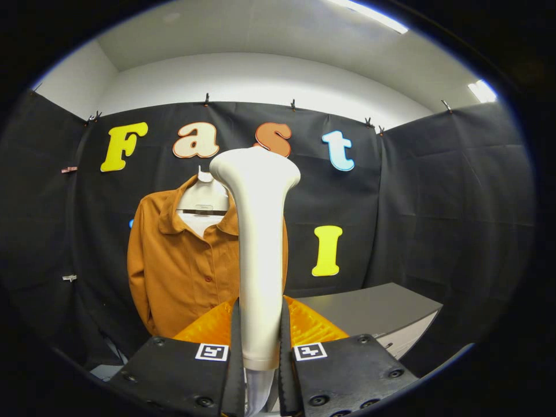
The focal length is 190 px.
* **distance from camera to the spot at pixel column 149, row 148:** 742 mm
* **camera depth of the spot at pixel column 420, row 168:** 855 mm
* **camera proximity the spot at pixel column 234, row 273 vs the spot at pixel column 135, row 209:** The spot at pixel column 234, row 273
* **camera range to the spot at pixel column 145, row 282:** 371 mm
